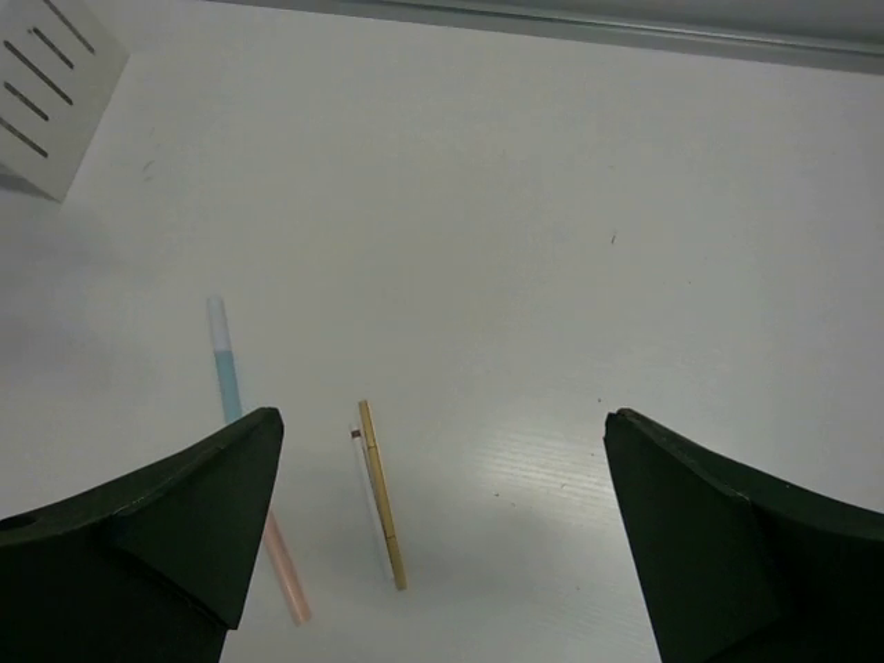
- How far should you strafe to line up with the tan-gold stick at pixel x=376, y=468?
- left by 5.8 centimetres
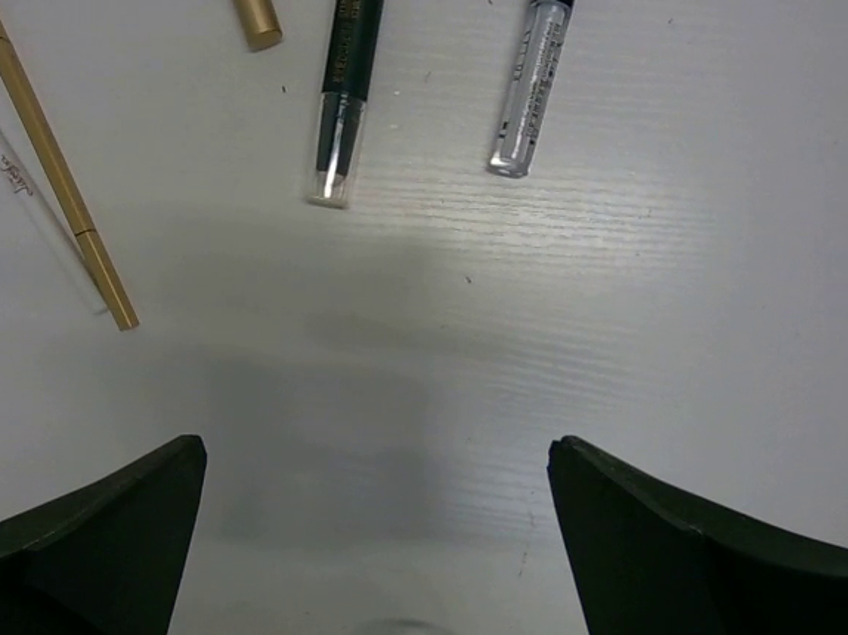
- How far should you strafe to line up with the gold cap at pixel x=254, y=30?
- left by 4.1 centimetres
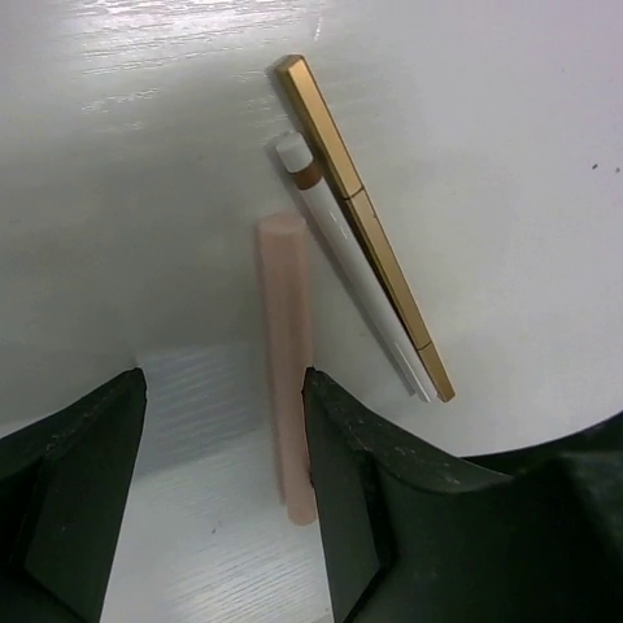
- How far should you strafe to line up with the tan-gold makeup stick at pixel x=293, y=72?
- right by 1.9 centimetres
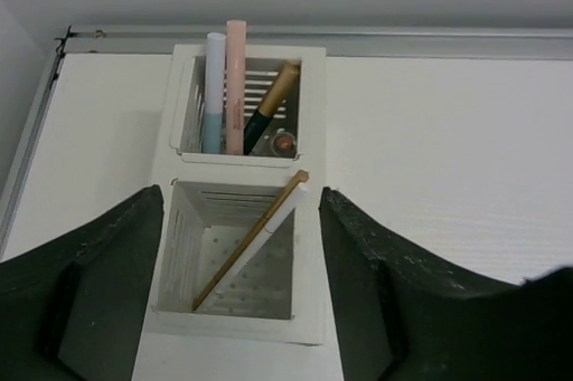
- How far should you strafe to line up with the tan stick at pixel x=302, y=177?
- right by 3.1 centimetres
